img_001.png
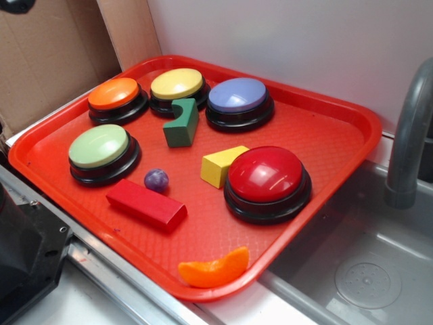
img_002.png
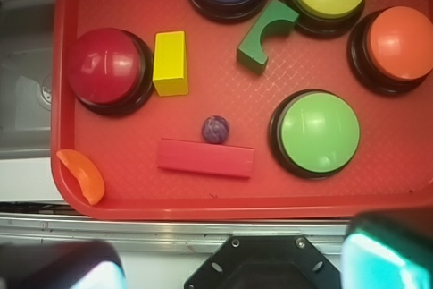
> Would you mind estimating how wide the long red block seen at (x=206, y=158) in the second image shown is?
About 28 millimetres.
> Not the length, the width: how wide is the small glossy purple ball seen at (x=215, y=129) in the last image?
24 millimetres or so.
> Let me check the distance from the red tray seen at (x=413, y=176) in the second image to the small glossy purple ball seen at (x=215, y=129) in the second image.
Straight line: 206 millimetres.
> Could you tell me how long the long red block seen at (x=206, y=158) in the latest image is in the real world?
Looks like 90 millimetres.
